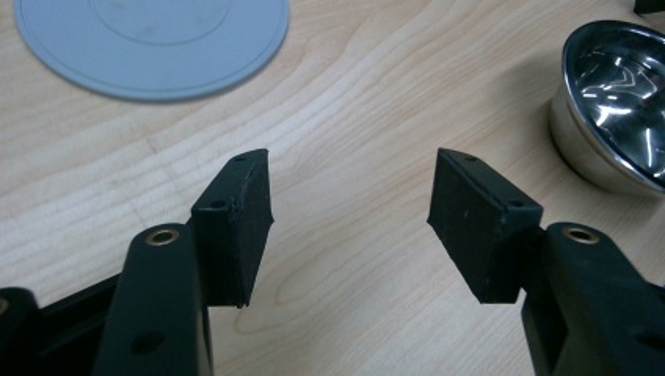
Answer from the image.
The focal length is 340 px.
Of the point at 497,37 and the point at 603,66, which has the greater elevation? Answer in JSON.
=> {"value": "point at 603,66"}
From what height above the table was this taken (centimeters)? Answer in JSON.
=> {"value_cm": 17.2}
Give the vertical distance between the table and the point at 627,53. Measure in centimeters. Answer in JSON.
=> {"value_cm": 3.4}
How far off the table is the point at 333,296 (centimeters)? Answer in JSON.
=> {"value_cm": 0.0}
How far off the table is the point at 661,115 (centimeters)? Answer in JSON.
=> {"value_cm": 2.0}
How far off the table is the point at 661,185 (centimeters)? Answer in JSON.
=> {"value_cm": 4.7}
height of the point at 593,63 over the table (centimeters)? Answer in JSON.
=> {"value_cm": 2.6}
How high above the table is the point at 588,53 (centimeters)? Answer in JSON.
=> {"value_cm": 3.3}
